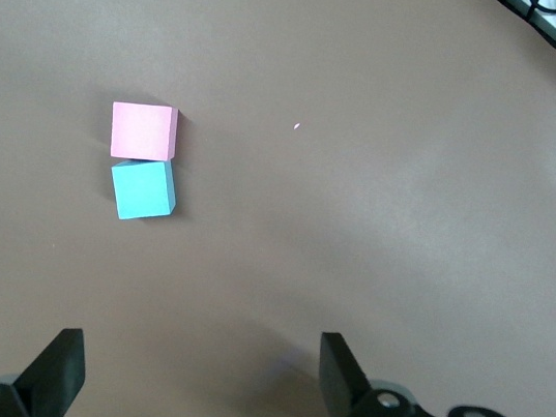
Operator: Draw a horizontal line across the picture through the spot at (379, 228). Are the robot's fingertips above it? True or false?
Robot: false
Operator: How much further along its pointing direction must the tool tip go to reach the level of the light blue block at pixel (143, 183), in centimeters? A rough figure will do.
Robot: 29 cm
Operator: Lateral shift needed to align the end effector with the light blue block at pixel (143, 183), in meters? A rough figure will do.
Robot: left by 0.08 m
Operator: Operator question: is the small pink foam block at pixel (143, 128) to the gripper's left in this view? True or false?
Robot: true
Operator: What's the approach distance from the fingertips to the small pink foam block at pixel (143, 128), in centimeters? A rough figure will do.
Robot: 28 cm
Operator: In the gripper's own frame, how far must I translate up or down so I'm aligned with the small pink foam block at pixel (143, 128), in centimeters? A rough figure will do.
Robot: up by 12 cm
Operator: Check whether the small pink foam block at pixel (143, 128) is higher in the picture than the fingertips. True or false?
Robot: true
